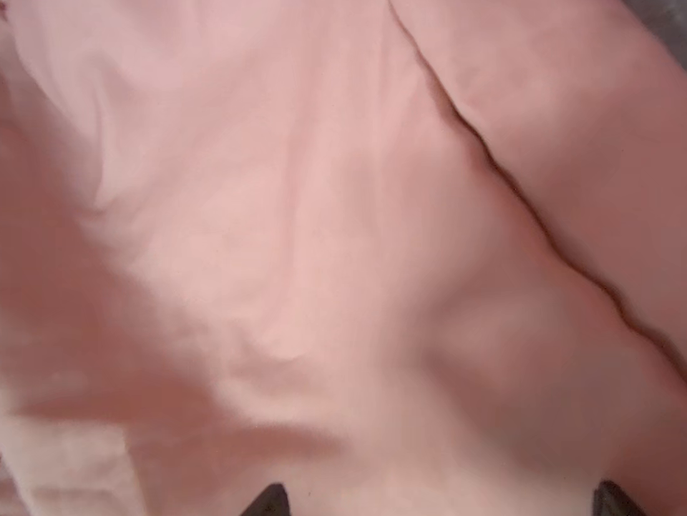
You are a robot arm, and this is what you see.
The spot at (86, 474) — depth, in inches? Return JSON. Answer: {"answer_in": 6.3}
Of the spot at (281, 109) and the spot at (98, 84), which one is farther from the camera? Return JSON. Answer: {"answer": "spot at (98, 84)"}
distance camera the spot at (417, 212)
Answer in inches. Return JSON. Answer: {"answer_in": 4.6}
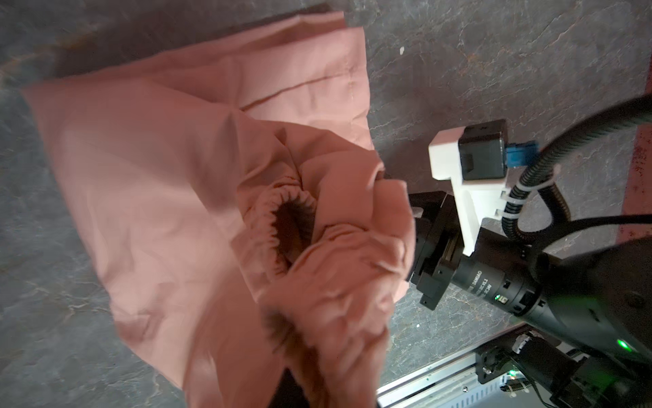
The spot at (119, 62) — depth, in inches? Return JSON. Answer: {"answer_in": 7.5}
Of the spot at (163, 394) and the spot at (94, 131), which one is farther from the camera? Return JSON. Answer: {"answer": "spot at (163, 394)"}
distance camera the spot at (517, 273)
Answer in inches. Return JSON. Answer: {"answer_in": 7.0}
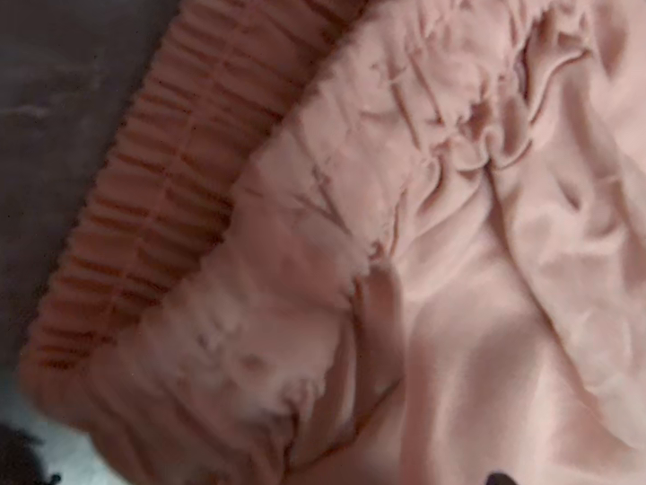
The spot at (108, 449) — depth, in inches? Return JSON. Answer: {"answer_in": 3.7}
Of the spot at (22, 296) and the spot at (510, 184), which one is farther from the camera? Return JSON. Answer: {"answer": "spot at (510, 184)"}
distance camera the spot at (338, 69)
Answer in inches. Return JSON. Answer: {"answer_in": 3.6}
